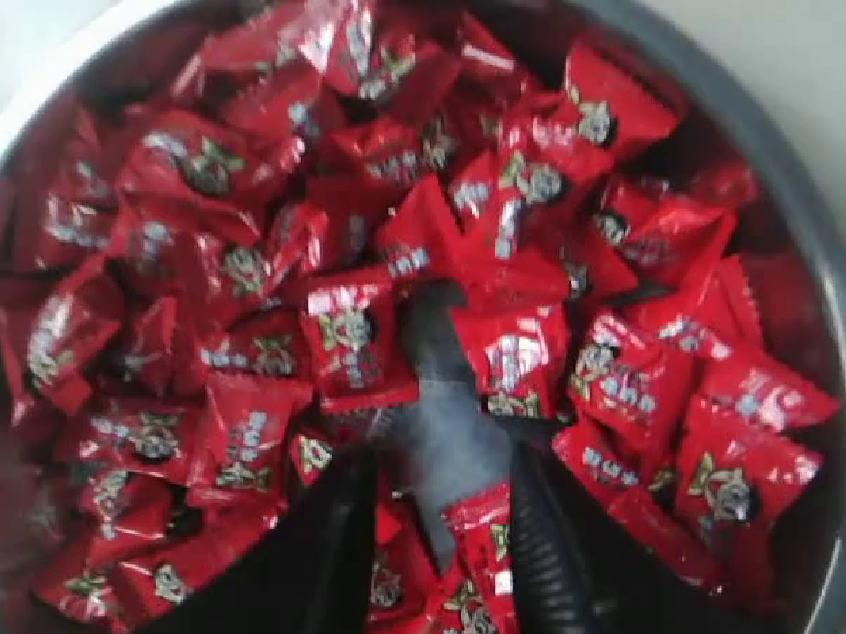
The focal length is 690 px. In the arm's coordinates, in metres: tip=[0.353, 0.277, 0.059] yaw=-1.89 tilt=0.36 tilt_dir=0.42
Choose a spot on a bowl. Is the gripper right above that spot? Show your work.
Bowl: pixel (817, 317)
Going straight down, the gripper lands at: (497, 412)
Gap right in the image ≈ 0.068 m
Gap up in the image ≈ 0.030 m
Image right, in the arm's axes = (cos(yaw), sin(yaw)) = (cos(-1.89), sin(-1.89)) = (-0.314, -0.949)
Image up, in the arm's axes = (-sin(yaw), cos(yaw)) = (0.949, -0.314)
Move = gap right × image right + gap up × image up = 0.068 × (-0.314, -0.949) + 0.030 × (0.949, -0.314) = (0.007, -0.074) m
New position = tip + move = (0.353, 0.277) + (0.007, -0.074) = (0.360, 0.203) m
Distance to move = √(0.007² + (-0.074)²) = 0.074 m
Lined up (within 0.02 m)? 0.074 ≥ 0.02, so no
